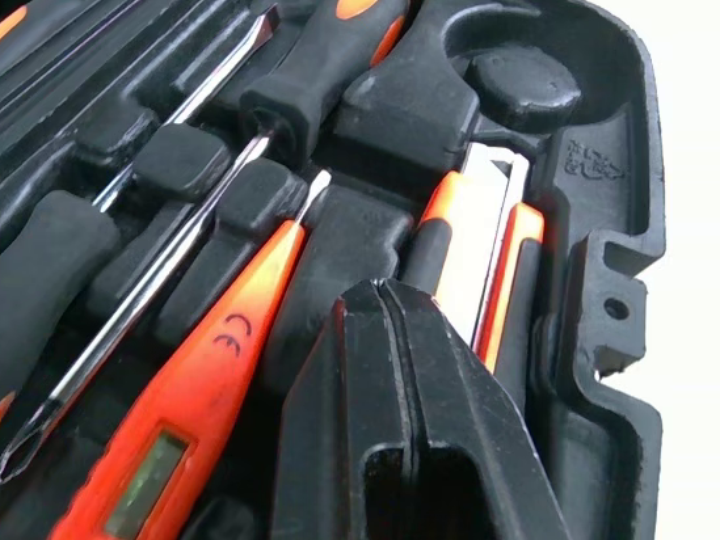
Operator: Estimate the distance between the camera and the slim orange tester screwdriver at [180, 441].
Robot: approx. 8.7 centimetres
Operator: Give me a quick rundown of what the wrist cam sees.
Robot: An open black molded tool case sits on a white background, with screwdrivers, an orange tester with a small display window, and an orange and black utility knife in its slots. The dark gripper jaws come in from the bottom and cover part of the case.
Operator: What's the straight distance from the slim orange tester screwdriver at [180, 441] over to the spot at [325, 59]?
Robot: approx. 10.5 centimetres
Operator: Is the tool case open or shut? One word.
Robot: Open
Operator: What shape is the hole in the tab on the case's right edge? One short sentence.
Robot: The hole is round.
